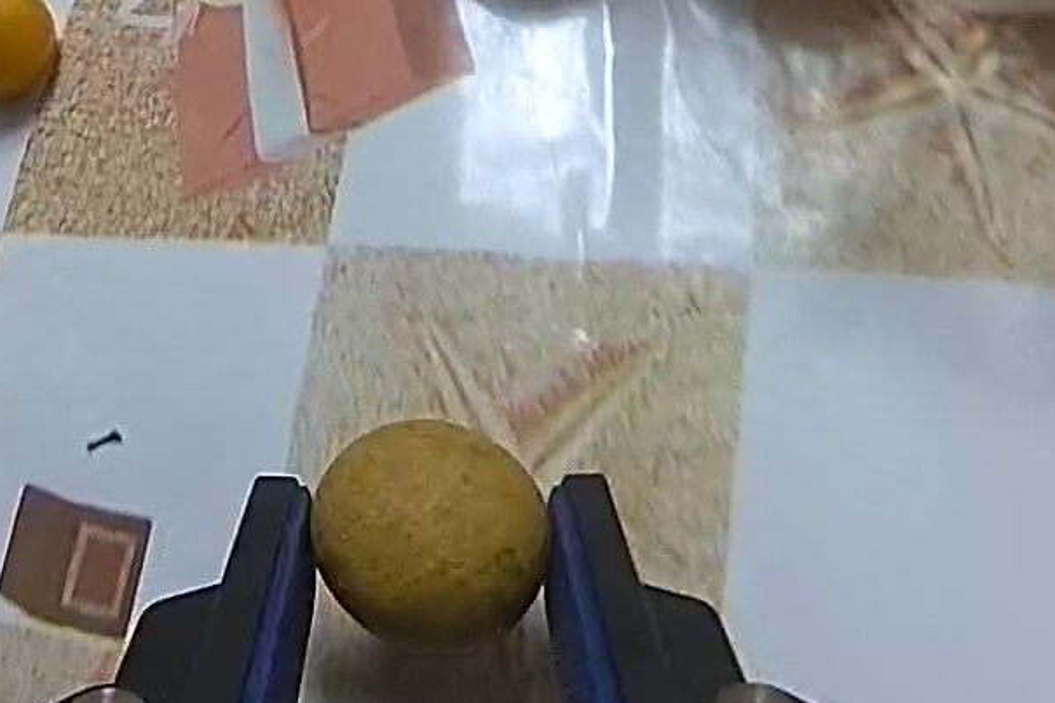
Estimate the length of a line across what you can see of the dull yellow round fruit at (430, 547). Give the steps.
Physical size ≈ 2.5 cm
Edge pixels: (430, 419), (430, 646)
Size in pixels = 646 − 419 = 227 px
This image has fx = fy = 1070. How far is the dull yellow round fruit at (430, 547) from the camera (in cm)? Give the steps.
Depth = focal length × physical size / size in pixels = 1070 × 2.5 / 227 = 11.8 cm
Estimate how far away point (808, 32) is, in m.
0.158
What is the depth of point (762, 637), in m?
0.127
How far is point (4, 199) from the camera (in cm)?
18.4
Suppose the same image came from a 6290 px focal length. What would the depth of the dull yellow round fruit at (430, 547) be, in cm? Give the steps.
Depth = focal length × physical size / size in pixels = 6290 × 2.5 / 227 = 69.3 cm
